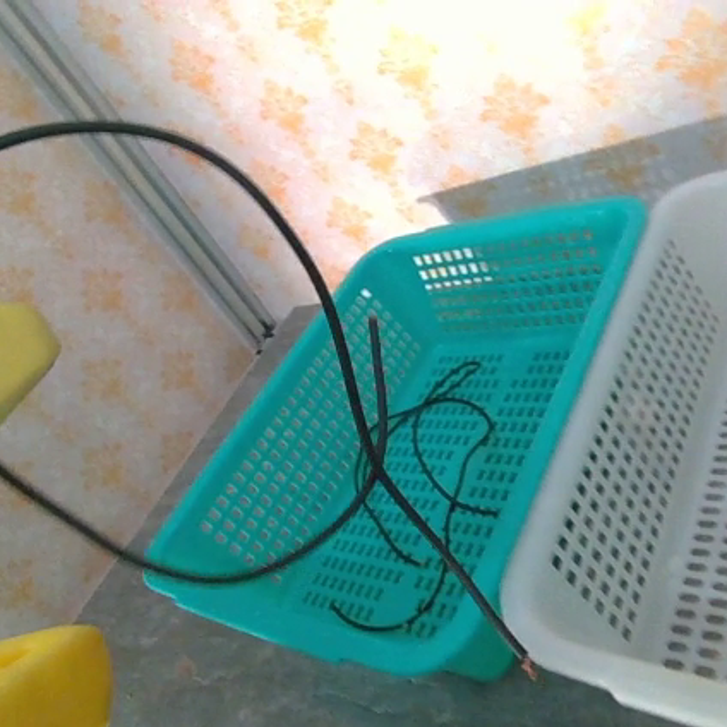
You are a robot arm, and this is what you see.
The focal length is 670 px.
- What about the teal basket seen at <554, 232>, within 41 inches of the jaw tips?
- Yes.
